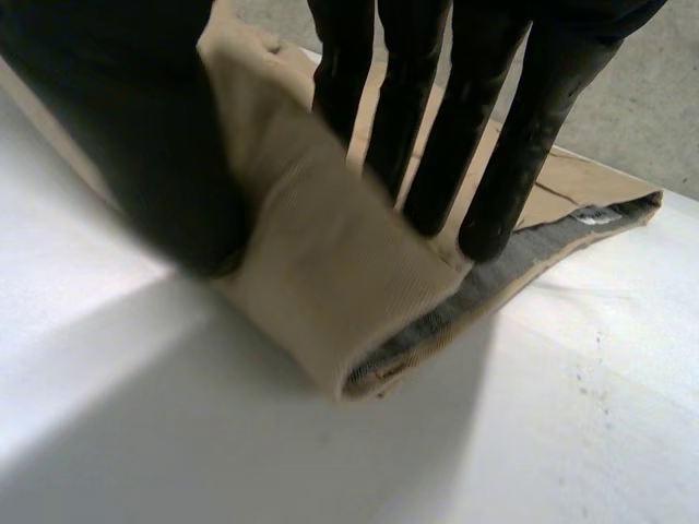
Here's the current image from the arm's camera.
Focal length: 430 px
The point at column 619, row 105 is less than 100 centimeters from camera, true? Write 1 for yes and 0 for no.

1

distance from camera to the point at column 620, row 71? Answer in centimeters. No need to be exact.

approx. 55 centimeters

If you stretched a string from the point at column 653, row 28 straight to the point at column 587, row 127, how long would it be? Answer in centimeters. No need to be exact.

approx. 13 centimeters

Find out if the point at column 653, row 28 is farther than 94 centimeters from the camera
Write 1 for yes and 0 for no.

0

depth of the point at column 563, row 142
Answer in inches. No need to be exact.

approx. 24 inches

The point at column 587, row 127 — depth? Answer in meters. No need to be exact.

approx. 0.58 meters

